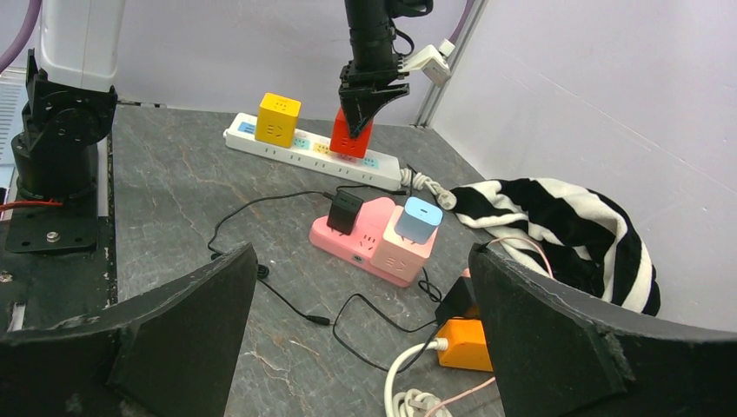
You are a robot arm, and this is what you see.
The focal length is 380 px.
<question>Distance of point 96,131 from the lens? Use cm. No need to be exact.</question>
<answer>38 cm.</answer>
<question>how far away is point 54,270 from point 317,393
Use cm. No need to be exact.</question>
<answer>28 cm.</answer>
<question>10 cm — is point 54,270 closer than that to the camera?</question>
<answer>No.</answer>
